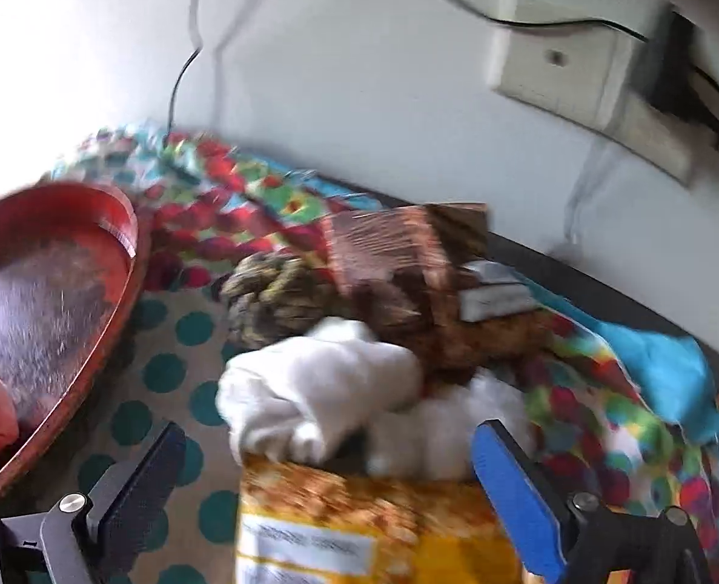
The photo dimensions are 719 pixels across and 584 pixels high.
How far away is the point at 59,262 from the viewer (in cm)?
22.8

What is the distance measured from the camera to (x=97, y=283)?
0.711 ft

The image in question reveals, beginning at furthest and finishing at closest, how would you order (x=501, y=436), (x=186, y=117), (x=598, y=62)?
(x=186, y=117), (x=598, y=62), (x=501, y=436)

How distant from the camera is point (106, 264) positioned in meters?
0.231

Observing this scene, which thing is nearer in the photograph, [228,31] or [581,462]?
[581,462]

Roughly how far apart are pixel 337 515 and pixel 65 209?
33.1 centimetres

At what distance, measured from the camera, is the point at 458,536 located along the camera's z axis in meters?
0.113

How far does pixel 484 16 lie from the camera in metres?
0.205

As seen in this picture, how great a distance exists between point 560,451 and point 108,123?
2.092 ft

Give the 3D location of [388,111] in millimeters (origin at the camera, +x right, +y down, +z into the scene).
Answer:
(26, -152, 288)

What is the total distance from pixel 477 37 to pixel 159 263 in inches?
11.09

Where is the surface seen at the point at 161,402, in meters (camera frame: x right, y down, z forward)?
(-0.100, 0.055, 0.165)

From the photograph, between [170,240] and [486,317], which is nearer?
[486,317]

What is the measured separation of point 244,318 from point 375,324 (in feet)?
0.213

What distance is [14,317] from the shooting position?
0.605 ft

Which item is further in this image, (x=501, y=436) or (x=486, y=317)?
(x=486, y=317)

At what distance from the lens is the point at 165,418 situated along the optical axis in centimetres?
15.9

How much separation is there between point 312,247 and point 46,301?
0.202 m

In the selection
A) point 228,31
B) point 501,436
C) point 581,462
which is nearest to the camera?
point 501,436

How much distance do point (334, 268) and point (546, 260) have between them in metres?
0.197

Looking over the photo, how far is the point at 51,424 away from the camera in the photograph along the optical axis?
4.24 inches

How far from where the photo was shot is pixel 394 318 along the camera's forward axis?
7.27 inches

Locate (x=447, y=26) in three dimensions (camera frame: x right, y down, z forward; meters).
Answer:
(0.069, -0.199, 0.223)
